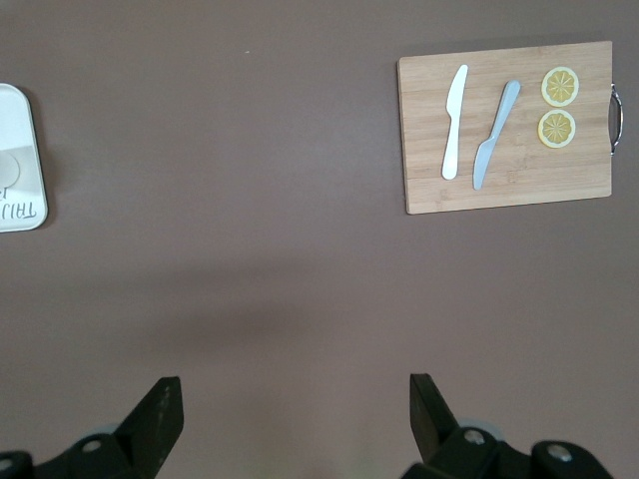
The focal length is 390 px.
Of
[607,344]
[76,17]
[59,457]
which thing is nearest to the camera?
[59,457]

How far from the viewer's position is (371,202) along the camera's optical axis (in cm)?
61.6

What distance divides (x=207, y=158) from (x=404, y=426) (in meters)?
0.56

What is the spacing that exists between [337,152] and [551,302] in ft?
1.43

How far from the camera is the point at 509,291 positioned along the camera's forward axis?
0.64m

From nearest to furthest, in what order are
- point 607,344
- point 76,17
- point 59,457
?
point 59,457, point 76,17, point 607,344

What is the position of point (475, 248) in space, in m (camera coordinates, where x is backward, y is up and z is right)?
(-0.629, -0.013, 0.251)

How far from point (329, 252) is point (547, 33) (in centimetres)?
48.0

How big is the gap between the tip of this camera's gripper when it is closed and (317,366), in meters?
0.50

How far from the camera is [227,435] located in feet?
2.15

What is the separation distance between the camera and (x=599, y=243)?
2.076ft

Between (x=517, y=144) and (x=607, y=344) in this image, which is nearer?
(x=517, y=144)

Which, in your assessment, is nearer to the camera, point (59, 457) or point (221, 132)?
point (59, 457)

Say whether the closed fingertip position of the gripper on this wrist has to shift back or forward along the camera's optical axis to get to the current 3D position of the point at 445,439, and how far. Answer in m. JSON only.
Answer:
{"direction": "back", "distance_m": 0.053}

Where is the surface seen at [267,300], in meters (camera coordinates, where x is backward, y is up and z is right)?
(-0.630, -0.097, -0.089)

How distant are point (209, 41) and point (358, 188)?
1.048 feet

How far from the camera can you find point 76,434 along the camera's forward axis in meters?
0.65

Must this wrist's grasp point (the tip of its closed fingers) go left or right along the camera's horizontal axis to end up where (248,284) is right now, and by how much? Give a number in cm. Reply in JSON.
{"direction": "left", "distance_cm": 10.9}

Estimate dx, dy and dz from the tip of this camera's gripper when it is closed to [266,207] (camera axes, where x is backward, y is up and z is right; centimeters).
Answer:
(-44.9, 11.4, -7.7)

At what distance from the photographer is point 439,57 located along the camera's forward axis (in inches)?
22.77

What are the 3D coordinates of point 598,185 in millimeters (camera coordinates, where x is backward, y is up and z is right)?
(-612, 90, 442)

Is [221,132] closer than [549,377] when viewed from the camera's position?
Yes

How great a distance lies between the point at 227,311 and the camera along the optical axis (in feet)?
2.07

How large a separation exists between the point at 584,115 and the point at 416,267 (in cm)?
35.2

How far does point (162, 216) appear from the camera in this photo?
0.61 metres

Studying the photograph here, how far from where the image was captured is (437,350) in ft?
2.12

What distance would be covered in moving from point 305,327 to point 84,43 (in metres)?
0.56
